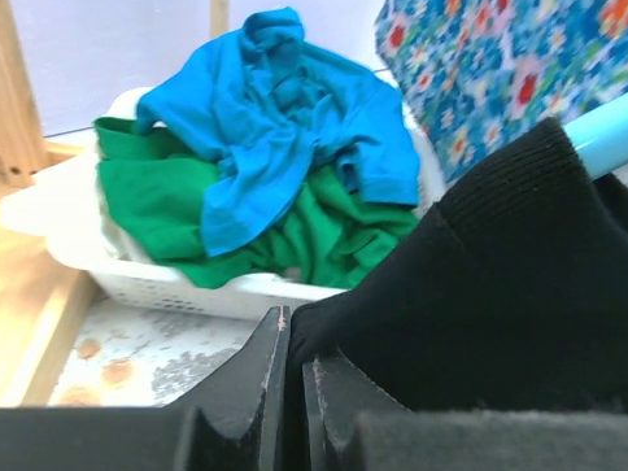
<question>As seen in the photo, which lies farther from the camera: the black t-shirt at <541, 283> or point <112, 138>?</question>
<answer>point <112, 138></answer>
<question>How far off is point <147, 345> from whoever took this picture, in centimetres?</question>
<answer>46.5 cm</answer>
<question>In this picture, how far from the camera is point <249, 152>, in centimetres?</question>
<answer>40.5 cm</answer>
